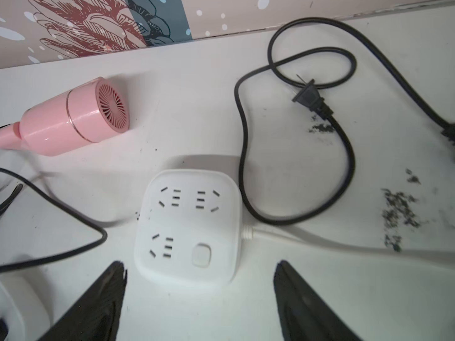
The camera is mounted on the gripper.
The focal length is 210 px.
Operator: Suppose this photo were printed on window glass so it reads correctly from indoors. Seen from indoors, is the black plug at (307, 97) to the left or right of the white power strip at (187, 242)?
Robot: Right.
Operator: Pulling a string tight with the black plug as the anchor and the white power strip as the far end, which way does it stretch in the image, left or right?
Robot: Left.
Operator: If the picture loses rows of pixels from its bottom, does the black plug outlast the white power strip?
Robot: Yes.
Operator: After mirroring the image top-to-bottom, which would appear higher, the black plug or the white power strip?
Robot: The white power strip.
